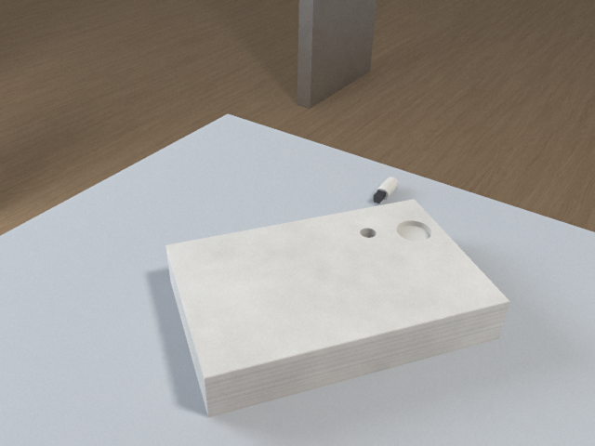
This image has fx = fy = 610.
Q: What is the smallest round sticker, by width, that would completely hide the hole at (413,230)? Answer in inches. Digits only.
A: 1.1
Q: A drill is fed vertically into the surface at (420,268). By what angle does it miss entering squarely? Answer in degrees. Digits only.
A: 0
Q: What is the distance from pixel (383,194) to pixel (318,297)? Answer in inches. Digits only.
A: 7.4
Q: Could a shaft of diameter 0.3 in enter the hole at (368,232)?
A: Yes.
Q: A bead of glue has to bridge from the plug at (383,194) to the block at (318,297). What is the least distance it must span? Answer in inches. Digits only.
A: 1.8
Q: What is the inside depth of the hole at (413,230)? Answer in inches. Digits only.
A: 0.2
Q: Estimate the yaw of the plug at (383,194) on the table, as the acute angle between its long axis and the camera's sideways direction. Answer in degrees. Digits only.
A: 60
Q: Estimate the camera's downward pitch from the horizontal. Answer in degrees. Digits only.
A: 35
